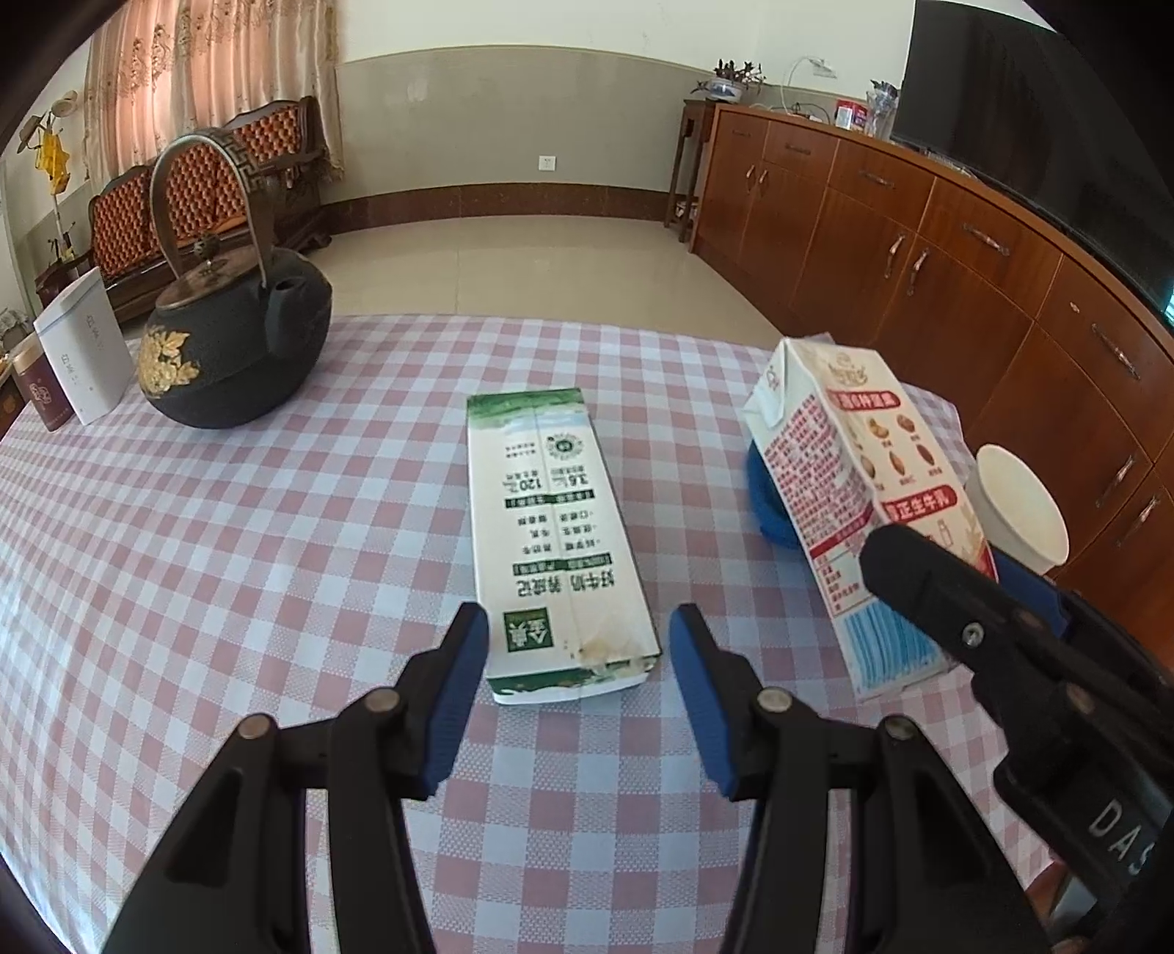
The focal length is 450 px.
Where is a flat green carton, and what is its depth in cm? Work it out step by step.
Location: (551, 529)
Edge pixels: (473, 553), (626, 536)
Span in the image = √((626 - 473)² + (553 - 536)²) = 154 px
Real span ≈ 5.1 cm
Depth = focal length × real span / span in the image = 450 × 5.1 / 154 = 14.9 cm
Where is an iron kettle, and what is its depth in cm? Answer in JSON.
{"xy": [235, 346], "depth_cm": 17.8}
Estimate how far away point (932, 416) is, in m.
0.29
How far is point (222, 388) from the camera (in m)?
0.19
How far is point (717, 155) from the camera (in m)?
1.38
